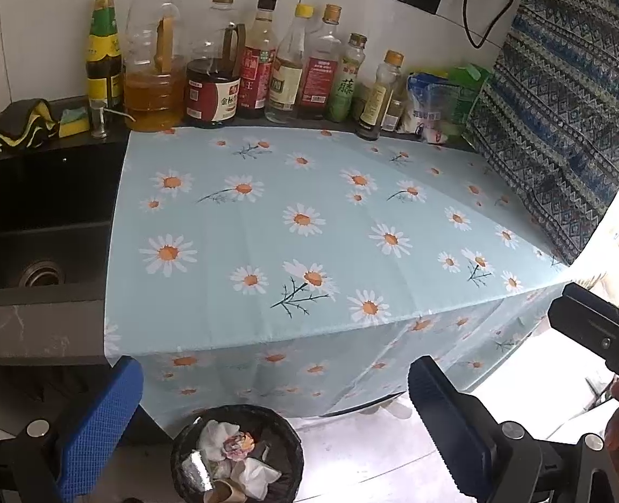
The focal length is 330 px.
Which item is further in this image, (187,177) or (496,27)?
(496,27)

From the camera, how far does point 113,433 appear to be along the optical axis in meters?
0.076

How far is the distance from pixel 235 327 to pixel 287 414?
0.445 meters

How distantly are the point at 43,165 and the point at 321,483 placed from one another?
1.221 m

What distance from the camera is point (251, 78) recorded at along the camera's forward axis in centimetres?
55.9

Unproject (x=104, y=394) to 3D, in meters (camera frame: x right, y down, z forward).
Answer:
(-0.060, 0.042, 0.077)

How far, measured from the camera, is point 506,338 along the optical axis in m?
0.719

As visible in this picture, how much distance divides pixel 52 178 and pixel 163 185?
0.276 metres

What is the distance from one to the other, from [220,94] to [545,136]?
2.359 feet

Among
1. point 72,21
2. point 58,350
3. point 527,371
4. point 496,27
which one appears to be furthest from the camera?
point 527,371

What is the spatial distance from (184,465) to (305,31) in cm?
85.5

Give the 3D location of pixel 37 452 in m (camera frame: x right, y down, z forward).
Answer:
(-0.064, 0.048, 0.048)

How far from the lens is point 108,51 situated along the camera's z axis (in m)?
0.419

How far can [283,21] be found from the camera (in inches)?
21.12

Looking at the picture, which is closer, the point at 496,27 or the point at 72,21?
the point at 72,21

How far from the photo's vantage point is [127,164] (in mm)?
454

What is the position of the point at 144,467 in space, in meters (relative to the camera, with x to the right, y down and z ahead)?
(-0.523, 0.701, 0.813)

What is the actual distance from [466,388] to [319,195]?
2.537 feet

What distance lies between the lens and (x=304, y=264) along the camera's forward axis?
0.410m

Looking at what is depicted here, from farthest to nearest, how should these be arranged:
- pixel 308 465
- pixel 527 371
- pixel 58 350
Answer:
pixel 527 371
pixel 308 465
pixel 58 350

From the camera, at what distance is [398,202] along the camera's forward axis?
1.820 ft

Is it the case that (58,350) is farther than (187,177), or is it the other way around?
(187,177)

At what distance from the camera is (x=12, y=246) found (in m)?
0.494
